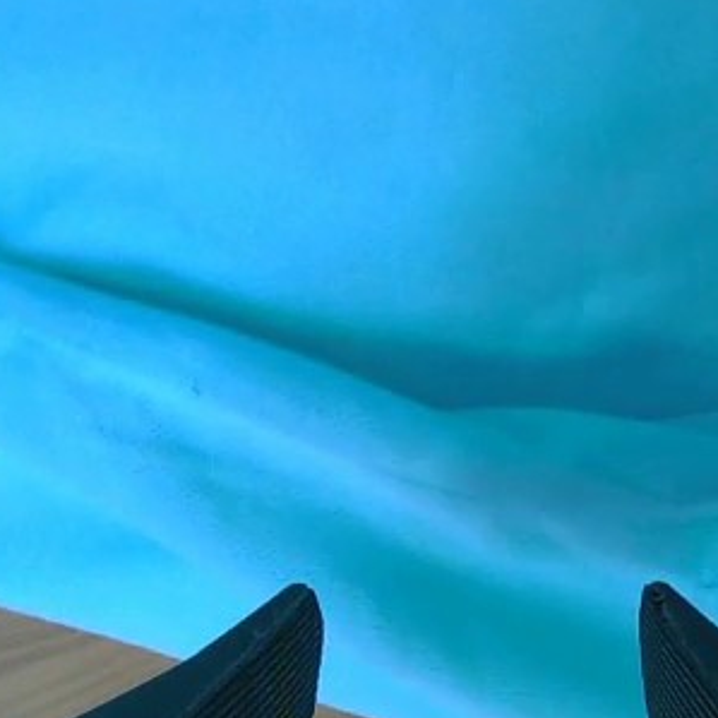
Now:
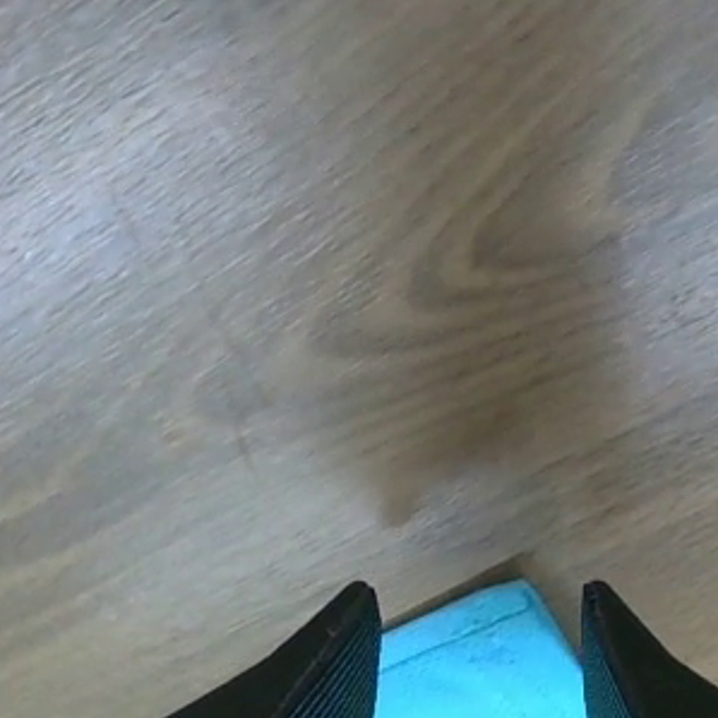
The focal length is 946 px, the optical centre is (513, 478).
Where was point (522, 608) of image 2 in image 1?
out of view
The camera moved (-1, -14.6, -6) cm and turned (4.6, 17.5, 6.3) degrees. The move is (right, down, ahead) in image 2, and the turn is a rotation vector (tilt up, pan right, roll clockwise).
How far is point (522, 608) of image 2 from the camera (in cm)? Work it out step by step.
Match in image 1: out of view, so can't triangulate
Depth by eye ≈ 17.3 cm
